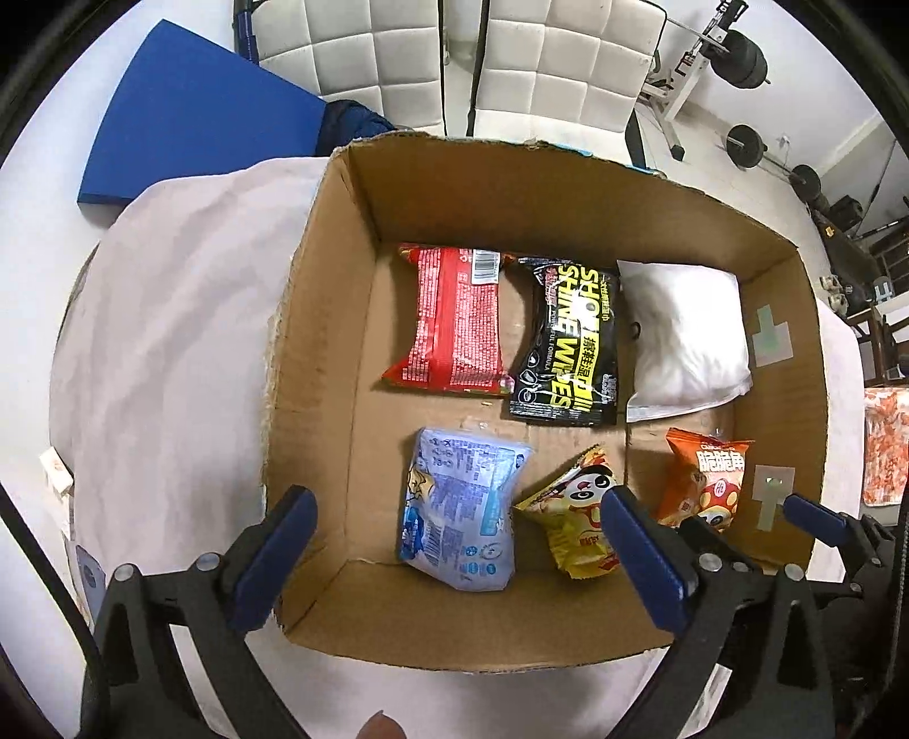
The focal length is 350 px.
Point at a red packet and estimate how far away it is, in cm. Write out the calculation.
Location: (454, 318)
Edge pixels: (442, 392), (453, 248)
Apparent size = sqrt((453 - 442)^2 + (392 - 248)^2) = 144 px
Actual size ≈ 9.2 cm
Distance from the camera = focal length * actual size / apparent size = 350 * 9.2 / 144 = 22.4 cm
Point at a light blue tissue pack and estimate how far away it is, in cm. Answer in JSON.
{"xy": [460, 511], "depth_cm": 18.0}
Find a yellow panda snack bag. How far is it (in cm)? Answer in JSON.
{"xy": [574, 518], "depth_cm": 18.6}
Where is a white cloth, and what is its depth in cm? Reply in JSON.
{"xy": [170, 318], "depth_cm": 21.7}
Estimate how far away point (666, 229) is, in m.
0.18
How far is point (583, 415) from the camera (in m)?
0.23
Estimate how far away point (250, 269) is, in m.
0.23
